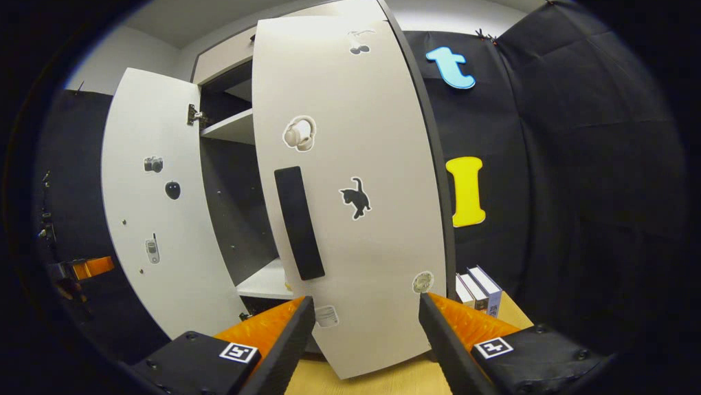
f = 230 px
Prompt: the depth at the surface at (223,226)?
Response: 18.9 inches

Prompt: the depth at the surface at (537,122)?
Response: 24.8 inches

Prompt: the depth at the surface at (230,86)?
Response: 18.8 inches

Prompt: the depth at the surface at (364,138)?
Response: 11.9 inches

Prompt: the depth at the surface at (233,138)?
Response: 21.5 inches

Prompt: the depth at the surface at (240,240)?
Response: 21.2 inches

